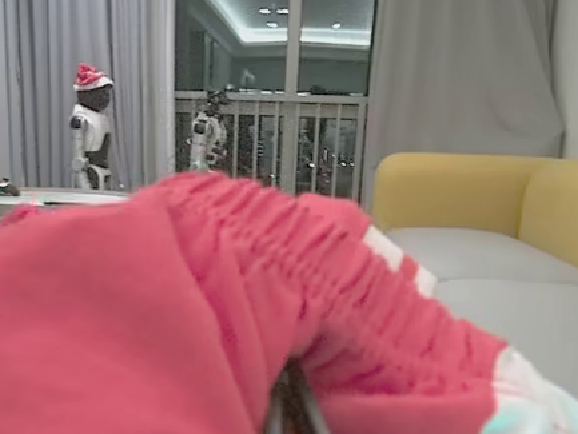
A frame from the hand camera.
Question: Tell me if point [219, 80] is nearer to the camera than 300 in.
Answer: Yes.

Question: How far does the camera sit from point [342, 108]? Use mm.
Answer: 4073

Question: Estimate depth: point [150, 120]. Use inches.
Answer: 152.0

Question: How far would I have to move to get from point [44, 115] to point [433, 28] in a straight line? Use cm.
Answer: 219.3

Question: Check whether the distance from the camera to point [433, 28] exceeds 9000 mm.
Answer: No.

